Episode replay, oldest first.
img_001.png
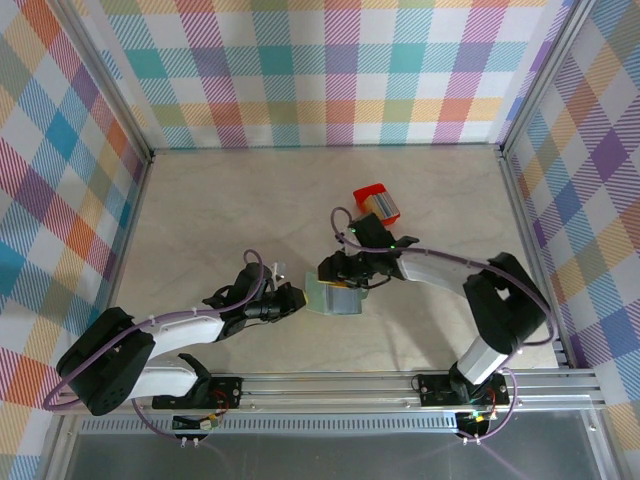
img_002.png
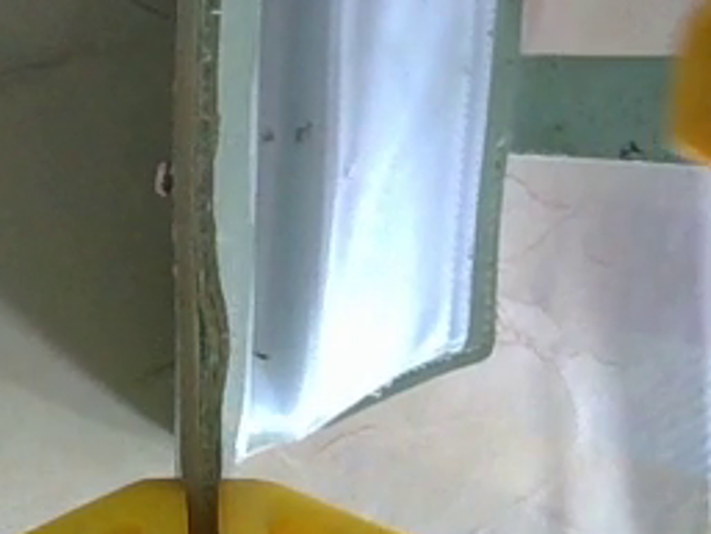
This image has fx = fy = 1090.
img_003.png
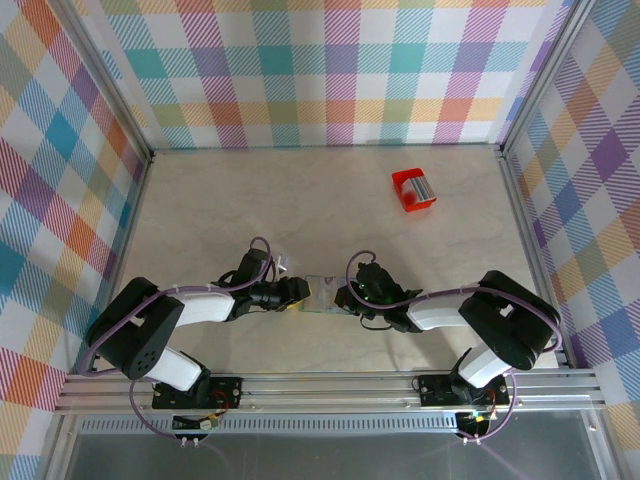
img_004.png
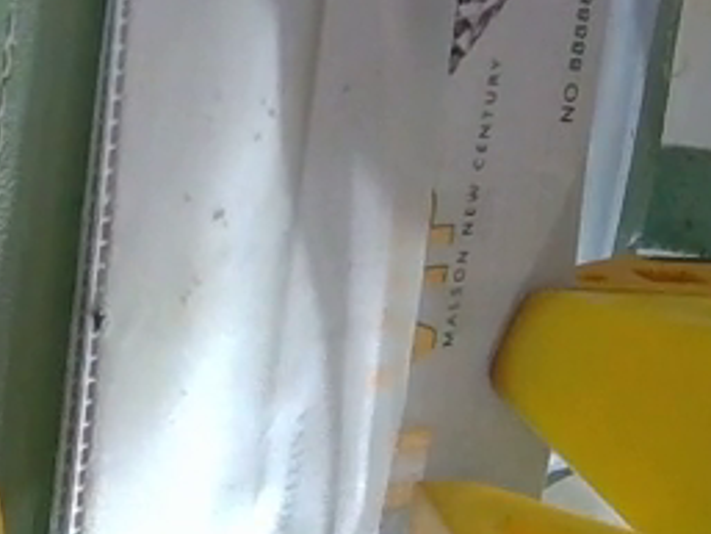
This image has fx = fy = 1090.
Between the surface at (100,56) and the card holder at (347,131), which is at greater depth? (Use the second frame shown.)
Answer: the card holder at (347,131)
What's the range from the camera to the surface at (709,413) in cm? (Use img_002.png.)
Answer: 42.9 cm
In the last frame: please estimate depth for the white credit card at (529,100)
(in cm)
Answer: 15.1 cm
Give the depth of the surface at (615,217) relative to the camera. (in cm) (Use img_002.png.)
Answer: 31.0 cm
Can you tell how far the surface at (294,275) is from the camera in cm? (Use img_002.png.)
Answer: 15.8 cm
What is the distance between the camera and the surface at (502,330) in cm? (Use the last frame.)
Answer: 15.9 cm
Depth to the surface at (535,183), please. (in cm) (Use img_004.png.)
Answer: 15.8 cm
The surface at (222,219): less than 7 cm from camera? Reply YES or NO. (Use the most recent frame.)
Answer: NO
